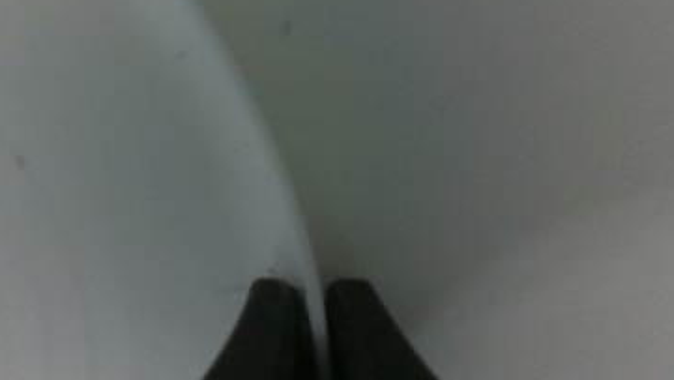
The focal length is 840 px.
The image puts the surface at column 618, row 328 at a depth of 12 centimeters.
Straight-line distance, the surface at column 568, row 0 to the surface at column 175, row 75: 5 centimeters.
Going straight from the surface at column 326, row 38 to the surface at column 618, row 328 covers 5 centimeters.
The depth of the surface at column 175, row 75 is 12 centimeters.
The camera sees the surface at column 630, row 38 at a depth of 11 centimeters.
The surface at column 156, row 204 lies at roughly 12 centimeters from the camera.
Measured point to point, the surface at column 156, row 204 and the surface at column 630, row 38 are 7 centimeters apart.
